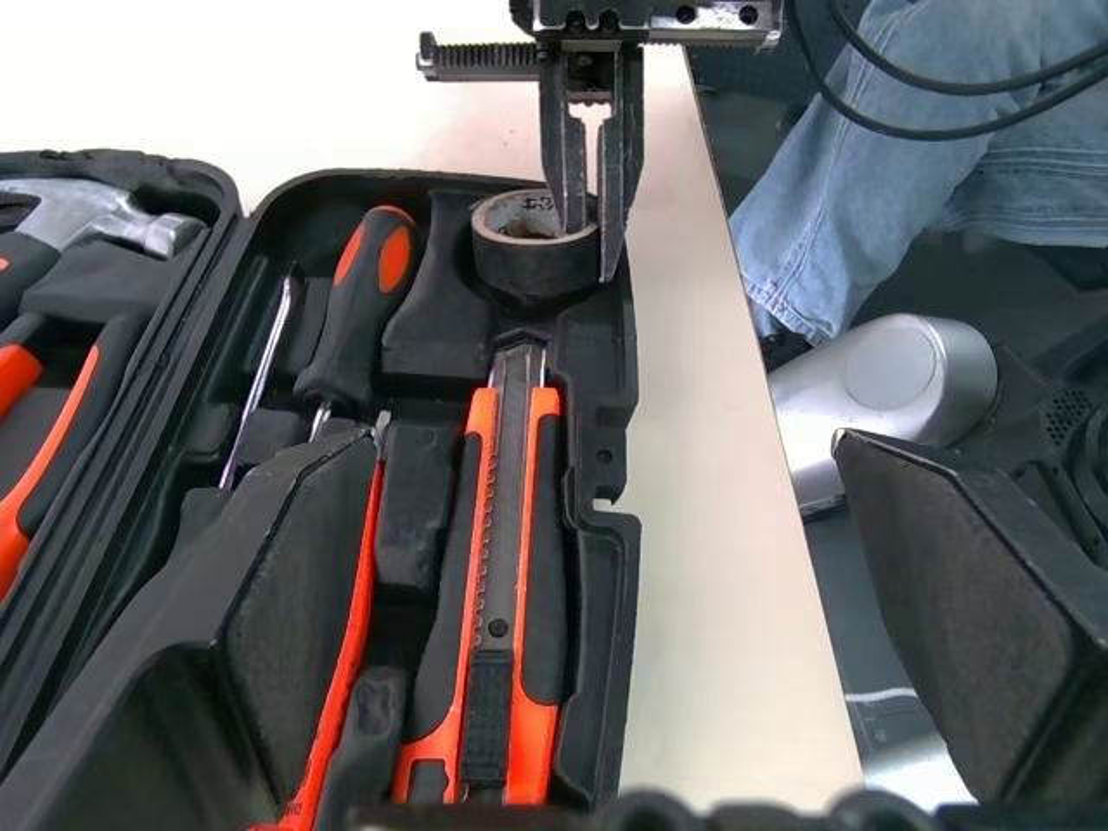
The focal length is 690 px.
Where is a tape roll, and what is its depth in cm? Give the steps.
Location: (541, 267)
Endpoints: (474, 253), (598, 241)
Span in pixels = √((598 - 474)² + (253 - 241)²) = 125 px
True span ≈ 4.3 cm
Distance = focal length · true span / span in pixels = 690 · 4.3 / 125 = 23.7 cm
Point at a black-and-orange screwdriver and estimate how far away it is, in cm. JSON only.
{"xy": [487, 693], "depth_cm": 17.1}
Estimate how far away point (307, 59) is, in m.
0.350
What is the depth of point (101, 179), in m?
0.269
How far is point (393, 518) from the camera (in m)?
0.190
